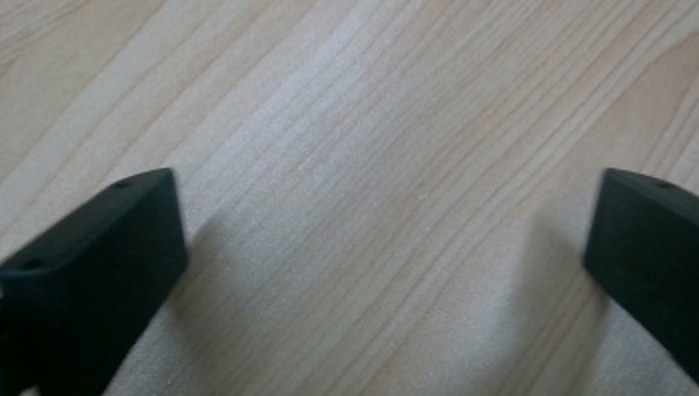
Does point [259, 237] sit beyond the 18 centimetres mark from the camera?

No.

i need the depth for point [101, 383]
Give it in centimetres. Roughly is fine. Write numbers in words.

Six centimetres.

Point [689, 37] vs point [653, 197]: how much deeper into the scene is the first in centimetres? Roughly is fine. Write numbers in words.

Five centimetres.

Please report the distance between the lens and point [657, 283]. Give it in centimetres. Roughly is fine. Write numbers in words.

Seven centimetres.

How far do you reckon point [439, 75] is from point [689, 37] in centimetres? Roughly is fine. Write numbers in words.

Seven centimetres.

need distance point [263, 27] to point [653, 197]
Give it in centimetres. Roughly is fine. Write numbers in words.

Ten centimetres.

